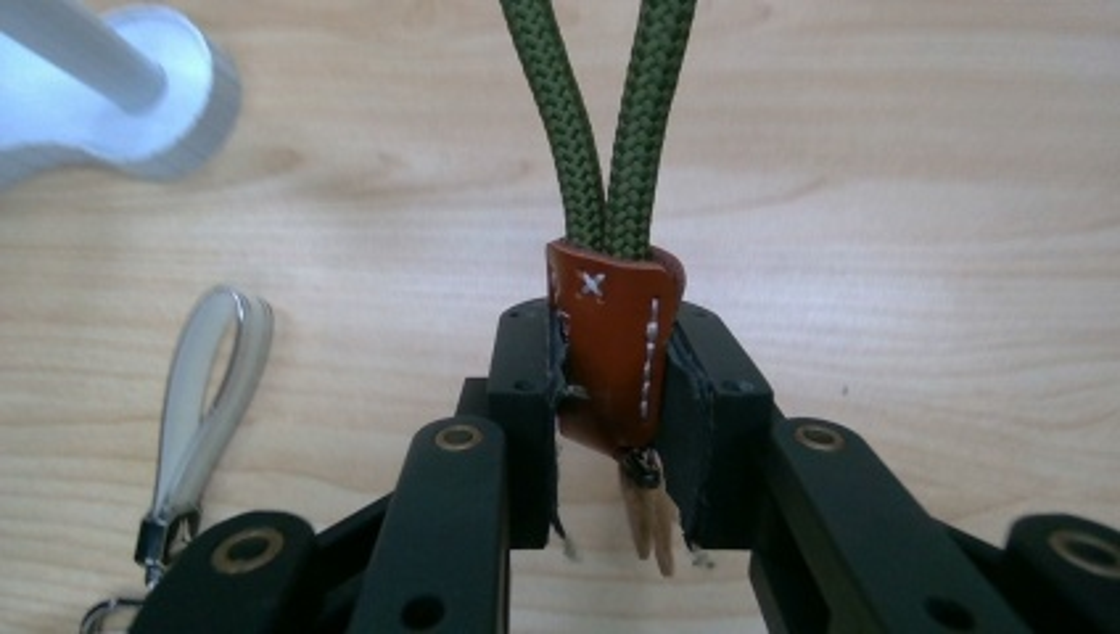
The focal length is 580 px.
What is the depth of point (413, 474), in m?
0.06
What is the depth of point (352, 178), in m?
0.20
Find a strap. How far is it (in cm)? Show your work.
Location: (199, 397)
Edges: (144, 566), (242, 295)
Apparent size = sqrt((242 - 144)^2 + (566 - 295)^2) = 288 px
Physical size ≈ 9.0 cm
Distance = focal length * physical size / apparent size = 580 * 9.0 / 288 = 18.1 cm
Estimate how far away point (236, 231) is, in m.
0.20
